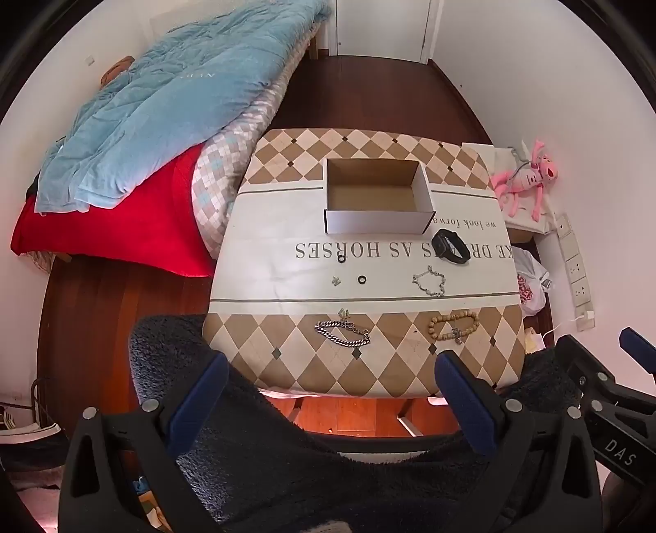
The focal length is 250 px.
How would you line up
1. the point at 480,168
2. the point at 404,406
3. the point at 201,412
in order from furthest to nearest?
the point at 404,406 > the point at 480,168 > the point at 201,412

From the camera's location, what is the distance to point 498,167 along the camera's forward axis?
0.83 meters

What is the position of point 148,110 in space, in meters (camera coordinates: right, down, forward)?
(-0.424, -0.392, 0.369)

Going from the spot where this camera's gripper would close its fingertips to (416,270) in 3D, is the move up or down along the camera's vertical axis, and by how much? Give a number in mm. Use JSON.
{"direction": "up", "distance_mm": 49}

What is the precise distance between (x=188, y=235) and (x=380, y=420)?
77.5 cm

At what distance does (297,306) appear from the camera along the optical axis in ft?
1.30

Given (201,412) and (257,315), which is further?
(257,315)

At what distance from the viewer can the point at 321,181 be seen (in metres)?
0.49

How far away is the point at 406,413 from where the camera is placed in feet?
2.34

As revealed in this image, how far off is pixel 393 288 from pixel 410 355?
4.40 inches

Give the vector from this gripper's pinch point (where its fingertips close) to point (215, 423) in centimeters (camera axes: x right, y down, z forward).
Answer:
(-14.6, 15.0, 12.8)

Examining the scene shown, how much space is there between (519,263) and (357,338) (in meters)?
0.78

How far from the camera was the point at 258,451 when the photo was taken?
0.812 ft

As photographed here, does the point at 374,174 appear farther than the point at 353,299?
Yes

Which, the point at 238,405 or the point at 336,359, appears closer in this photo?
the point at 238,405

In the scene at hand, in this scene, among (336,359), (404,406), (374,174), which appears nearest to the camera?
(336,359)

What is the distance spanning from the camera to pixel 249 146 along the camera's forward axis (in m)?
0.57

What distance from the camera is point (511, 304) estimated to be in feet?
1.27

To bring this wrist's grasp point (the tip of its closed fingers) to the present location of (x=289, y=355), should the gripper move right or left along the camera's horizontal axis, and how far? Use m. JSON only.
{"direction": "left", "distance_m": 0.061}

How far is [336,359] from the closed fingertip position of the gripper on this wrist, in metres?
0.25

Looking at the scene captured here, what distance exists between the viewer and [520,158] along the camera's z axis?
76.7 centimetres

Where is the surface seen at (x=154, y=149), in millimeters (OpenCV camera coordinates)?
(-372, -275, 385)

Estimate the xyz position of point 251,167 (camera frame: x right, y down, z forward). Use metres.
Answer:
(-0.176, -0.252, 0.509)

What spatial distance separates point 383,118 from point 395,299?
1.31 meters

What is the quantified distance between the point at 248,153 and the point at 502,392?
0.77 metres

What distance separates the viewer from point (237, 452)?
23.7cm

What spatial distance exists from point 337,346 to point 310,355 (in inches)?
1.67
